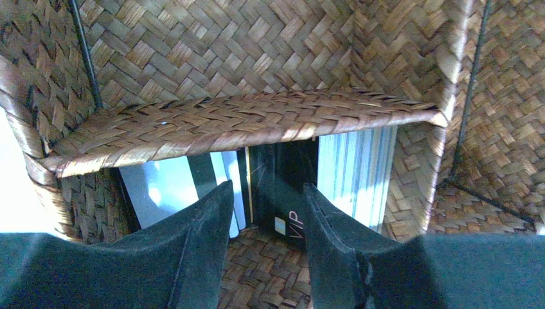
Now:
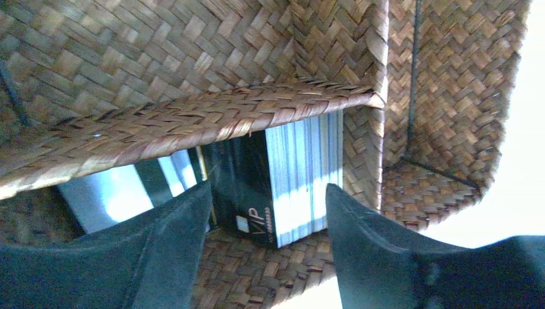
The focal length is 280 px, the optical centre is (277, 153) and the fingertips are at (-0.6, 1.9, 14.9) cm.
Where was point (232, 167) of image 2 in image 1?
[274, 168]
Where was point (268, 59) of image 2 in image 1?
[325, 66]
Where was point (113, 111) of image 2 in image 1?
[174, 101]
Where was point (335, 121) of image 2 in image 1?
[388, 134]
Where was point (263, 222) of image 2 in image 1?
[302, 226]
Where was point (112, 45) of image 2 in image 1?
[183, 39]
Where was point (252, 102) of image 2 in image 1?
[311, 106]
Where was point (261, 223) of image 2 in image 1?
[300, 227]
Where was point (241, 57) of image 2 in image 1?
[299, 62]
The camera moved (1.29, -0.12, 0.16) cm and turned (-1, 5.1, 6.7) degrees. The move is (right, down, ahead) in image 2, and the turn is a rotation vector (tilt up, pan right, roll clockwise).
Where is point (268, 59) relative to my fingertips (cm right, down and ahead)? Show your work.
Match in image 1: (325, 66)
Lens distortion: small
Corrected for the turn = (325, 66) rotated by (1, -5.1, -6.7) degrees = (289, 58)
Shift in x = 289 − 268 = 21 px
Pixels from centre = 289 − 277 = 12 px
Depth = (focal length × move right − pixels from centre × move ahead) ÷ shift = (280 × 1.29 − 12 × 0.16) ÷ 21 = (361.2 − 1.92) ÷ 21 = 359.28 ÷ 21 = 17.1 cm
Right of the camera = (x − centre x) × depth ÷ focal length = (268 − 277) × 17.1 ÷ 280 = -0.5 cm
Down from the camera = (y − centre y) × depth ÷ focal length = (59 − 153) × 17.1 ÷ 280 = -5.7 cm
Offset = (right, down, depth) − fingertips = (-0.5, -5.7, 17.1) − (-0.6, 1.9, 14.9) = (0.1, -7.6, 2.2) cm
Between the fingers? no
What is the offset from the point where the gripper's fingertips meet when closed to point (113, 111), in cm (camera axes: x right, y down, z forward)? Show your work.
Match in image 1: (174, 101)
Lens distortion: small
Corrected for the turn = (174, 101) rotated by (1, -5.1, -6.7) degrees = (138, 108)
Shift in x = 138 − 113 = 25 px
Pixels from centre = 138 − 277 = -139 px
Depth = (focal length × move right − pixels from centre × move ahead) ÷ shift = (280 × 1.29 − (-139) × 0.16) ÷ 25 = (361.2 − (-22.24)) ÷ 25 = 383.44 ÷ 25 = 15.3 cm
Right of the camera = (x − centre x) × depth ÷ focal length = (113 − 277) × 15.3 ÷ 280 = -9.0 cm
Down from the camera = (y − centre y) × depth ÷ focal length = (111 − 153) × 15.3 ÷ 280 = -2.3 cm
Offset = (right, down, depth) − fingertips = (-9.0, -2.3, 15.3) − (-0.6, 1.9, 14.9) = (-8.4, -4.2, 0.4) cm
Between the fingers? no
